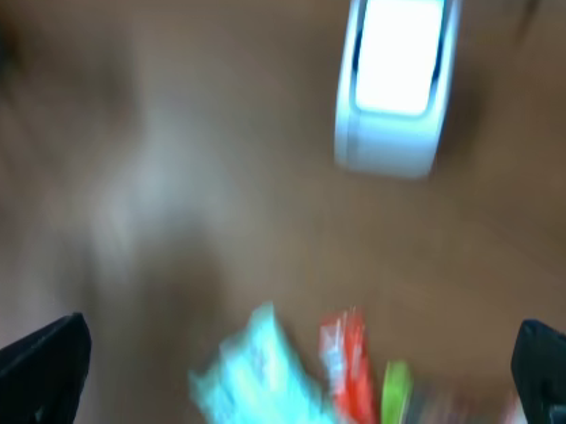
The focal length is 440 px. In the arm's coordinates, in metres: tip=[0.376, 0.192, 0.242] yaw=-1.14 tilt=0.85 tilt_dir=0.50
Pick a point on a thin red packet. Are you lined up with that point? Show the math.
Thin red packet: pixel (342, 329)
Spot straight below the gripper: (328, 364)
Gap right in the picture ~ 0.011 m
Gap up in the picture ~ 0.025 m
Picture right, in the arm's axes = (cos(yaw), sin(yaw)) = (cos(-1.14), sin(-1.14)) = (0.418, -0.909)
Picture up, in the arm's axes = (-sin(yaw), cos(yaw)) = (0.909, 0.418)
Move = gap right * picture right + gap up * picture up = 0.011 * (0.418, -0.909) + 0.025 * (0.909, 0.418) = (0.027, 0.000) m
Goal = tip + move = (0.376, 0.192) + (0.027, 0.000) = (0.403, 0.192) m
Length of the move = sqrt(0.027**2 + 0.000**2) = 0.027 m
Lined up (within 0.02 m)? 0.027 >= 0.02, so no
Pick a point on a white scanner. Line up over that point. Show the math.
White scanner: pixel (406, 3)
Spot straight below the gripper: (328, 364)
Gap right in the picture ~ 0.070 m
Gap up in the picture ~ 0.269 m
Picture right, in the arm's axes = (cos(yaw), sin(yaw)) = (cos(-1.14), sin(-1.14)) = (0.418, -0.909)
Picture up, in the arm's axes = (-sin(yaw), cos(yaw)) = (0.909, 0.418)
Move = gap right * picture right + gap up * picture up = 0.070 * (0.418, -0.909) + 0.269 * (0.909, 0.418) = (0.274, 0.049) m
Goal = tip + move = (0.376, 0.192) + (0.274, 0.049) = (0.650, 0.241) m
Length of the move = sqrt(0.274**2 + 0.049**2) = 0.278 m
Lined up before the move (within 0.02 m)? 0.278 >= 0.02, so no
